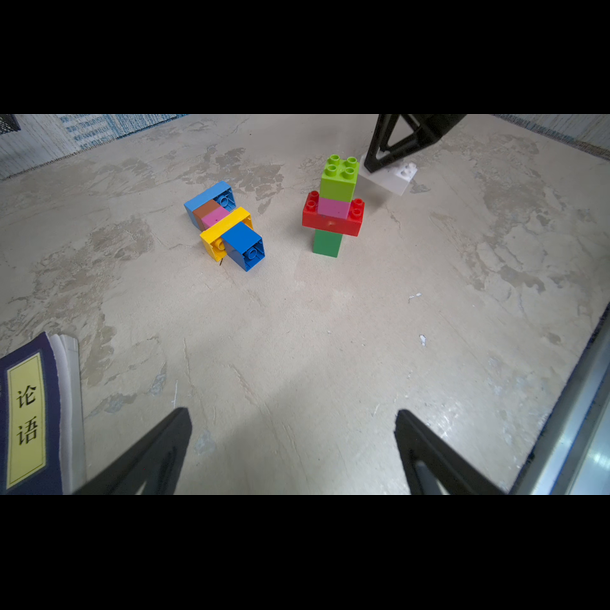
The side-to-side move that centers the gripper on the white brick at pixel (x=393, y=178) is 12.1cm right.
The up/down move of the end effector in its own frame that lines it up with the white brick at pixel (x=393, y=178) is 9.4cm up.
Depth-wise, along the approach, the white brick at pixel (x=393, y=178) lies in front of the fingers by 23.7cm.
